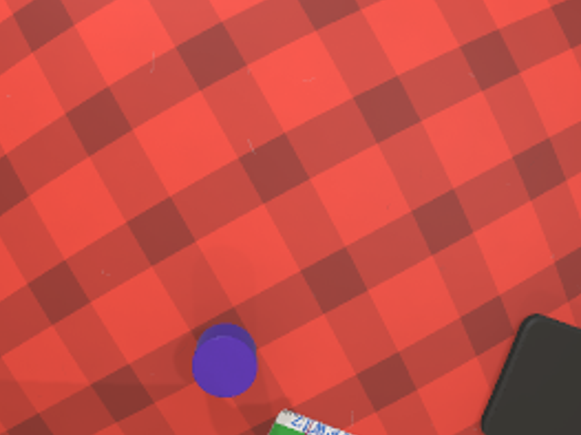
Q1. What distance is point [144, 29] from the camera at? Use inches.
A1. 9.4 inches

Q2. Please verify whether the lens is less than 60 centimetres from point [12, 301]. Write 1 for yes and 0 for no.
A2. 1

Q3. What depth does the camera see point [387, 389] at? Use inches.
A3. 10.4 inches

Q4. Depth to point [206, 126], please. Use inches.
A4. 9.7 inches

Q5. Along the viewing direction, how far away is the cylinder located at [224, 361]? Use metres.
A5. 0.235 metres

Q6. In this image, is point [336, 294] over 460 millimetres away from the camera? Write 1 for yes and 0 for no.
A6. 0

